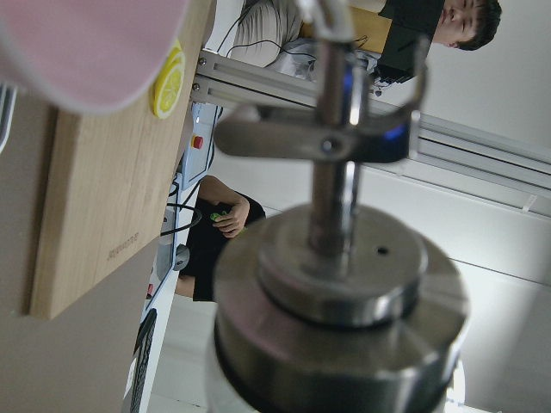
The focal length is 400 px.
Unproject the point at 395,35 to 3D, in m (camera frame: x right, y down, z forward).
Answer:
(0.331, -0.472, 1.106)

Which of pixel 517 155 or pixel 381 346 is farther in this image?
pixel 517 155

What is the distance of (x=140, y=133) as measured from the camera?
1.217 feet

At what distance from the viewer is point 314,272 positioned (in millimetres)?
131

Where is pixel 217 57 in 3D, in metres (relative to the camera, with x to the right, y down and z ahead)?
(-0.077, -0.193, 0.518)

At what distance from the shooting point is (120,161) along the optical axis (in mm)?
343

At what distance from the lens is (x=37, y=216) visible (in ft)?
0.903

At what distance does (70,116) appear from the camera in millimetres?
265

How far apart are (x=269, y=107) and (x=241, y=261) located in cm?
5.9

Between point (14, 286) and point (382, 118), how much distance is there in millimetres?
270

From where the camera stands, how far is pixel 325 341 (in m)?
0.122

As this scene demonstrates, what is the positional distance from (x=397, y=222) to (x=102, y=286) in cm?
36.7

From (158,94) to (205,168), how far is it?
2.459 ft

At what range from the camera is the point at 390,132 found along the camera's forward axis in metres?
0.124

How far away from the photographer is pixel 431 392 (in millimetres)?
121

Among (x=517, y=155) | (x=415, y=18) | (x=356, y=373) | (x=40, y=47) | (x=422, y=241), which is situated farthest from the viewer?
(x=415, y=18)

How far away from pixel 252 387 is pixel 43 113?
0.720ft

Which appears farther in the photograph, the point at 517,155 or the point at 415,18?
the point at 415,18

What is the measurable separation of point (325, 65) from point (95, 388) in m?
0.522

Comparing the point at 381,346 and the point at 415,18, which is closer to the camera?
the point at 381,346

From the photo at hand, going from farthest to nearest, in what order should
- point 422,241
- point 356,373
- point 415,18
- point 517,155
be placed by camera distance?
point 415,18
point 517,155
point 422,241
point 356,373

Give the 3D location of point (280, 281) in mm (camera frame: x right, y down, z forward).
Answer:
(1, 25, 132)

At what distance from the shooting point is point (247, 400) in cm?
13.0
